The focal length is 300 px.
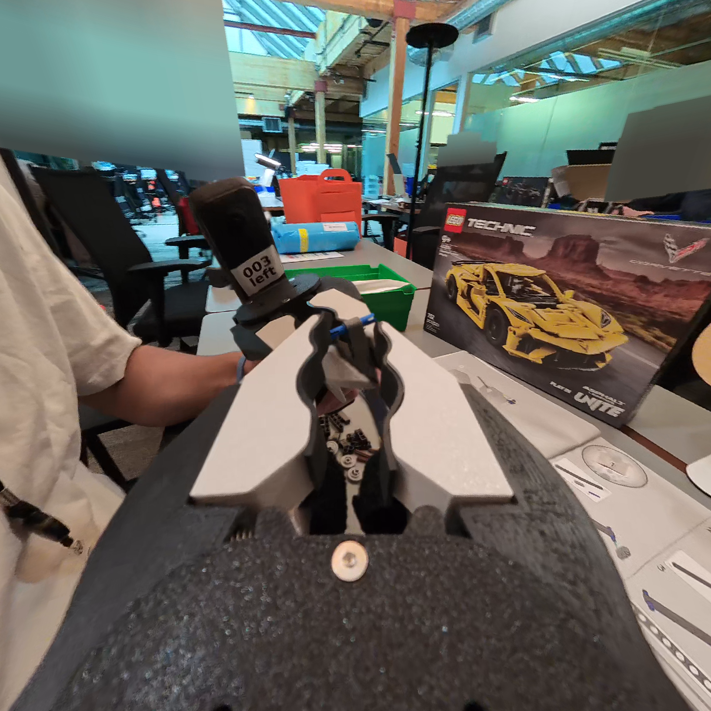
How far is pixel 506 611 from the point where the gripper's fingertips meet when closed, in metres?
0.123

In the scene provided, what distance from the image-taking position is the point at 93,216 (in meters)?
1.119

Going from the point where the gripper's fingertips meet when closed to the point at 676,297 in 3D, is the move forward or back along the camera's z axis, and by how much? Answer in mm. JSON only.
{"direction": "forward", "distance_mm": 190}

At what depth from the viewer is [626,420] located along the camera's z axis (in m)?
0.423

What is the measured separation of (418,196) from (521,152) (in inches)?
70.49

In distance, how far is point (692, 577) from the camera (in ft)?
0.865

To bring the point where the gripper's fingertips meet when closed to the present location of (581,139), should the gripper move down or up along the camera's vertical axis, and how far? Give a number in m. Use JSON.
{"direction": "up", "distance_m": 2.556}

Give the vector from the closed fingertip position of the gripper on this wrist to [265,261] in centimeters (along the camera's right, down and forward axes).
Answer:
(-7.2, -6.0, 8.9)

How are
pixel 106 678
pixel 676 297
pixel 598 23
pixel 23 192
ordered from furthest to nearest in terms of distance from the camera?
pixel 598 23 → pixel 23 192 → pixel 676 297 → pixel 106 678

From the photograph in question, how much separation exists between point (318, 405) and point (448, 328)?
17.86 inches

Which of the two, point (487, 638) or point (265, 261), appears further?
point (265, 261)

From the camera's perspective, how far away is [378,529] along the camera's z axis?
301 mm

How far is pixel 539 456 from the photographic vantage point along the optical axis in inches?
2.81

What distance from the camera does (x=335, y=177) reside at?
142.8 cm

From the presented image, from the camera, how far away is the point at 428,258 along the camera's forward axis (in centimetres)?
143.0

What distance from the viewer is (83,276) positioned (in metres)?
2.960

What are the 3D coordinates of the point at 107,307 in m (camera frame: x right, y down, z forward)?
(-2.001, -0.391, 2.411)

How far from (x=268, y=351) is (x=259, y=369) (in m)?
0.076

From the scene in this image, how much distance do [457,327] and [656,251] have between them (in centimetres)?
30.3

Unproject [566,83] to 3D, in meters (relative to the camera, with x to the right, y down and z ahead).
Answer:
(2.635, -3.404, 3.734)

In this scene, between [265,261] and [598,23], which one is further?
[598,23]

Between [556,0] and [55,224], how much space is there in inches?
233.19

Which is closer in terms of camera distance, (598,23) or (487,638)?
(487,638)

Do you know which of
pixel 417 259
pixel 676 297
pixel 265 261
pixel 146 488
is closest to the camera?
pixel 146 488

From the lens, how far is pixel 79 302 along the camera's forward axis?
1.096 ft

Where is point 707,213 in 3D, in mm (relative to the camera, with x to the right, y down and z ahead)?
(1975, -797, 1674)

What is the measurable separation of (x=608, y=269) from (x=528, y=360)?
0.170 metres
